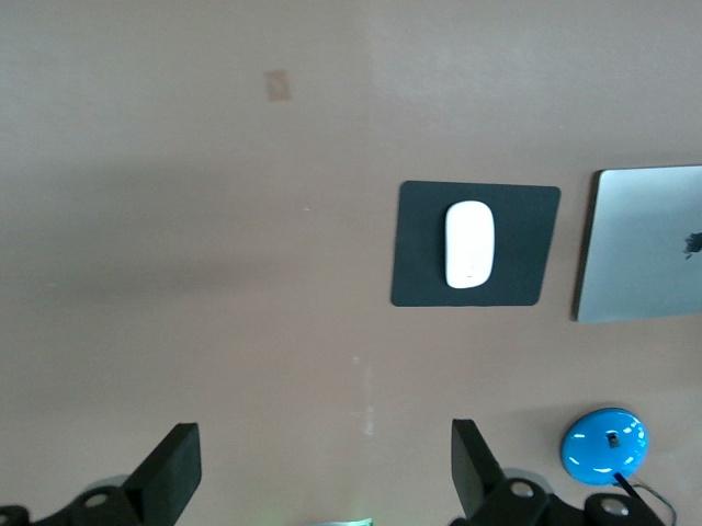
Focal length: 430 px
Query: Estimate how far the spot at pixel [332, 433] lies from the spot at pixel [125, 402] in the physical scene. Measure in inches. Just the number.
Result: 11.2
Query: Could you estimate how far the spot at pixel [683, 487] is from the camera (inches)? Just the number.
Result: 29.4
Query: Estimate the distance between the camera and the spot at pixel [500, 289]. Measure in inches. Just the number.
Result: 22.3
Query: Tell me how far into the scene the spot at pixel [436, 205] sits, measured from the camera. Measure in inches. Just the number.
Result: 20.3
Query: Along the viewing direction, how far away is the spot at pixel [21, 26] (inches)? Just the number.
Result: 16.0
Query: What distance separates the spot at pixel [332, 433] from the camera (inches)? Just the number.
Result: 24.2
